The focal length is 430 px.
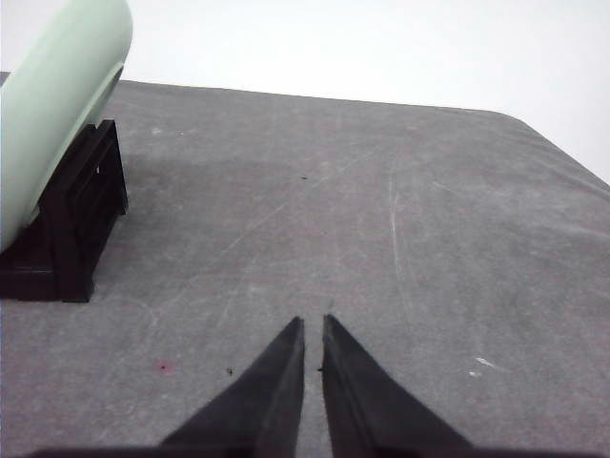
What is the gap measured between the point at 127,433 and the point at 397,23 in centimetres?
63.8

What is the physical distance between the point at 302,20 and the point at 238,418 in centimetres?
66.1

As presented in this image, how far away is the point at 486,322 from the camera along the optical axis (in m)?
0.302

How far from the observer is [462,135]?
0.621 metres

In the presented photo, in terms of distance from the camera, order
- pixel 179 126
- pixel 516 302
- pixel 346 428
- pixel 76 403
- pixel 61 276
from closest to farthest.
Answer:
pixel 346 428 < pixel 76 403 < pixel 61 276 < pixel 516 302 < pixel 179 126

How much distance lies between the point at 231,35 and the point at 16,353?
54.0 cm

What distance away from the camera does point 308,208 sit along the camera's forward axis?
405mm

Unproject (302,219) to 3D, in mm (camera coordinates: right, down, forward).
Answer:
(-10, -7, 388)

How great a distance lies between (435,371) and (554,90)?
0.644 m

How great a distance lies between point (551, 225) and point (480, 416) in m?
0.258

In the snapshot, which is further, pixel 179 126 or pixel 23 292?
pixel 179 126

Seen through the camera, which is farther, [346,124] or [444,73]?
[444,73]

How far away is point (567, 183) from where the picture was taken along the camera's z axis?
20.40 inches

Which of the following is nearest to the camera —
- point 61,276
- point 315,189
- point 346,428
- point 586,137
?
point 346,428

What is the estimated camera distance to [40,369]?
233mm

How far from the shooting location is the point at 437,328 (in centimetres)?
29.2

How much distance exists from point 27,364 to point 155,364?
67 mm

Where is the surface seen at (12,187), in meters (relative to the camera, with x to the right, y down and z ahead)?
(-0.141, -0.019, 0.203)

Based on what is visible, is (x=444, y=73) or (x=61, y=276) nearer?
(x=61, y=276)

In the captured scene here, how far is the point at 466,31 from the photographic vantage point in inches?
26.09

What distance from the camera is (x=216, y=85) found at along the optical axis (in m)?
0.679

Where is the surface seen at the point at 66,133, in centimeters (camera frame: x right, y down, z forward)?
(-12.5, -4.8, 22.0)

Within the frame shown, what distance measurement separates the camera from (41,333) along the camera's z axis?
0.829 feet
